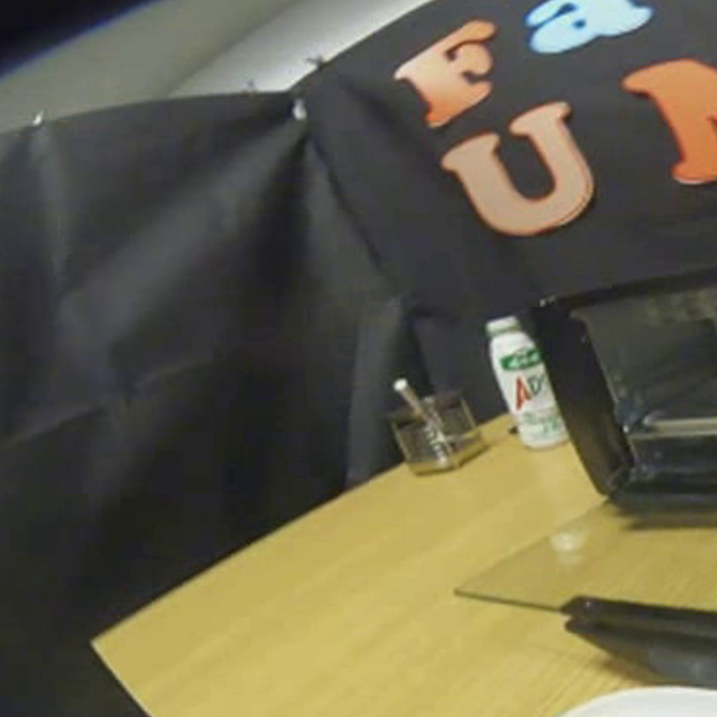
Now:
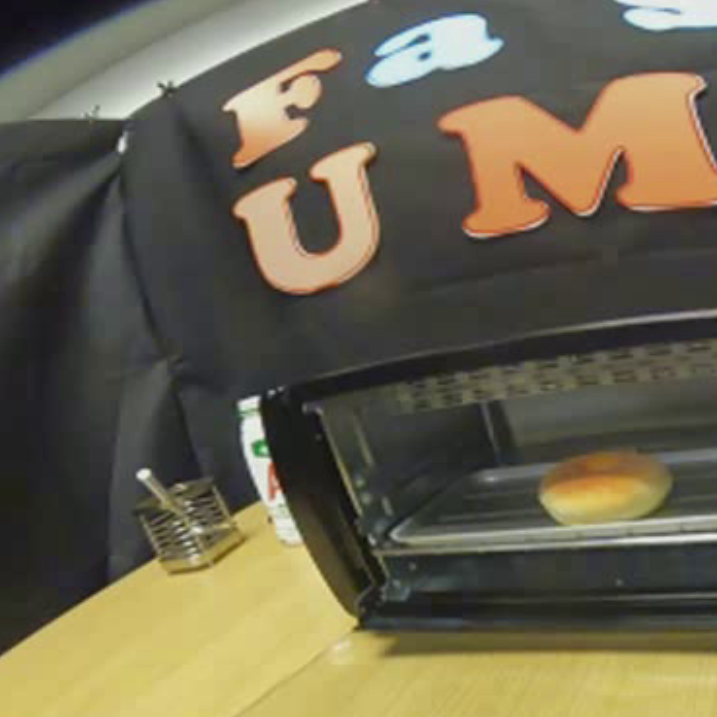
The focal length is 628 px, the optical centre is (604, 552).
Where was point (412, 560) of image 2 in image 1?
[659, 446]
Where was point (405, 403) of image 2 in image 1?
[651, 315]
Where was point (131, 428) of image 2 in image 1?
[369, 355]
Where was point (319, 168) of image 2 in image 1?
[518, 124]
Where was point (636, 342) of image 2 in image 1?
out of view
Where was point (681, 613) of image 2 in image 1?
out of view
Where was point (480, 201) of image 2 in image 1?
[685, 151]
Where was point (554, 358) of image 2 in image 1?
out of view
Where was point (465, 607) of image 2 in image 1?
[707, 490]
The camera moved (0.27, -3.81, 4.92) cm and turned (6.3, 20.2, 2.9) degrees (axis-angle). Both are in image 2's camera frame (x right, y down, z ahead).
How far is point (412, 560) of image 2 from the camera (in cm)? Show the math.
Match in image 1: (659, 446)
Lens distortion: too large to triangulate
Depth by eye ≈ 36.9 cm
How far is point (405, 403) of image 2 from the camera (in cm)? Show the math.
Match in image 1: (651, 315)
Lens distortion: too large to triangulate
Depth by eye ≈ 30.6 cm
